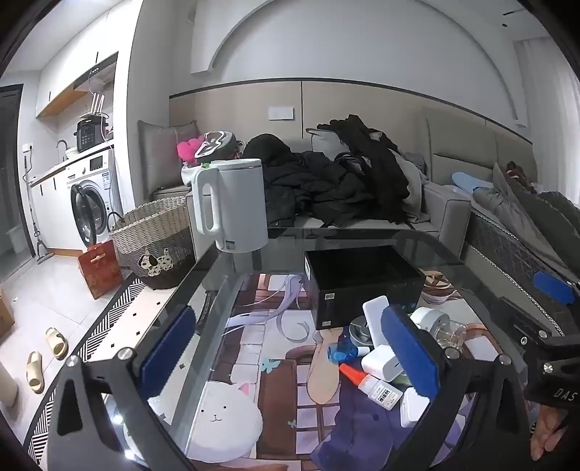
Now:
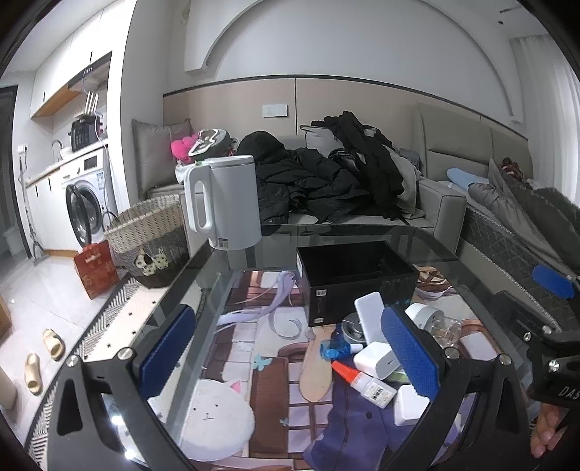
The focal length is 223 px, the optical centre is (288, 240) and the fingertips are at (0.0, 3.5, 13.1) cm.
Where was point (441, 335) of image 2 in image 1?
[446, 339]
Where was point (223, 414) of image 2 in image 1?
[231, 415]
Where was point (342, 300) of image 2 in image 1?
[349, 304]
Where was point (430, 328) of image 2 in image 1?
[436, 332]
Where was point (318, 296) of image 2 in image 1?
[326, 300]
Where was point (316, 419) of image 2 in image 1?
[324, 421]
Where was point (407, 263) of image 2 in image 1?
[413, 267]
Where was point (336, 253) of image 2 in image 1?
[344, 257]
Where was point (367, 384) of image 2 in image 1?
[374, 386]
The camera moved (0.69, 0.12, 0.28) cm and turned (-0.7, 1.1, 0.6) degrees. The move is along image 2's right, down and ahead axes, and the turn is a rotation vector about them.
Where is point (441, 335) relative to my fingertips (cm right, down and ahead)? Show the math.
Match in image 1: (446, 339)
Lens distortion: too large to triangulate
Depth ≈ 20.7 cm
Right of the camera ≈ 18.7 cm
Down from the camera ≈ 11.6 cm
Offset = (right, down, depth) - fingertips = (18.7, 11.6, 20.7) - (0.0, 3.5, 13.1) = (18.7, 8.1, 7.6) cm
Would the fingertips close on that exact spot? no
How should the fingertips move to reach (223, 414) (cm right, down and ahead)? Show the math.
Match in image 1: (231, 415)
Lens distortion: too large to triangulate
Depth ≈ 17.6 cm
Right of the camera ≈ -6.9 cm
Down from the camera ≈ 18.5 cm
Offset = (right, down, depth) - fingertips = (-6.9, 18.5, 17.6) - (0.0, 3.5, 13.1) = (-6.9, 15.0, 4.5) cm
Would the fingertips close on that exact spot? no
